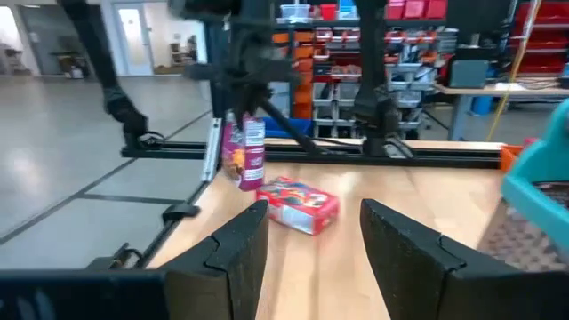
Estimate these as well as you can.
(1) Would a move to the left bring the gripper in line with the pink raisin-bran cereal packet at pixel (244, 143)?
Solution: yep
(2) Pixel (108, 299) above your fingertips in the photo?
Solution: Nope.
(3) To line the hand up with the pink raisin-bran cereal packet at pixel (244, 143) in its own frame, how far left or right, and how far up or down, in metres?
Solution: Move the gripper 0.076 metres to the left and 0.075 metres down.
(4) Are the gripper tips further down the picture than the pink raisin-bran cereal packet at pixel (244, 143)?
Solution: Yep.
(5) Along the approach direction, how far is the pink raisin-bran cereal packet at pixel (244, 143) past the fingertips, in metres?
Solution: 0.333 metres or so.
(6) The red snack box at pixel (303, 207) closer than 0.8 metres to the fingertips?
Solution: yep
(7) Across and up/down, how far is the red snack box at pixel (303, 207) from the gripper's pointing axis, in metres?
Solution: The alignment correction needed for the red snack box at pixel (303, 207) in the gripper's frame is 0.016 metres to the right and 0.168 metres down.
